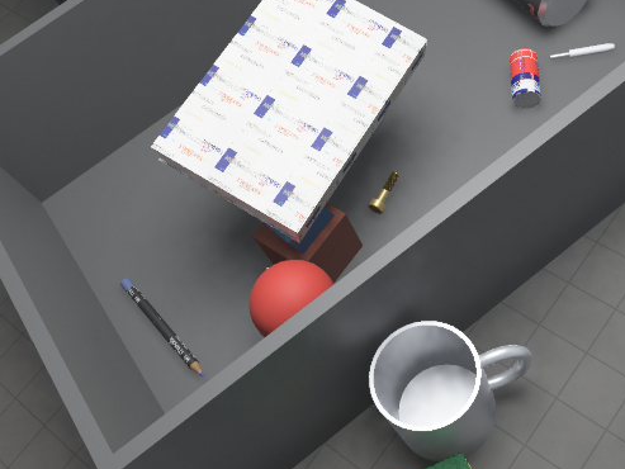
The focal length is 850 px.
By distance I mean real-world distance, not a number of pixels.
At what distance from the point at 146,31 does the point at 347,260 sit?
29.0 cm

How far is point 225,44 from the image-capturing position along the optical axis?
875 millimetres

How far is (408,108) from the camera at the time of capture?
81.0 cm

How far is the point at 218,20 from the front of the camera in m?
0.850

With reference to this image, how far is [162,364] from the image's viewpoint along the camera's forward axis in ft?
2.491

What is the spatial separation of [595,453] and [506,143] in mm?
285

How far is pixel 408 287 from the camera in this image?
586 millimetres

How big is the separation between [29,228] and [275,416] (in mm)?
299

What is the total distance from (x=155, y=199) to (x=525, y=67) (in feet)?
1.229

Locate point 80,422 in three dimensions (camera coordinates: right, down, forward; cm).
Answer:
(-14.5, 11.8, 56.2)

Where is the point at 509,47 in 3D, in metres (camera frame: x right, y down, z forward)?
(0.190, -0.181, 0.809)

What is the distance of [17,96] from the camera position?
0.791 m

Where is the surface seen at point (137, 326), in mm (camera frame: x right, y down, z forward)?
(-154, 82, 786)

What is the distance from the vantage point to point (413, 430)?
22.66 inches

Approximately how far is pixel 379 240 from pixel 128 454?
0.986ft

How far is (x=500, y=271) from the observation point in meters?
0.653

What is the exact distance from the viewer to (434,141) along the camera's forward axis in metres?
0.784
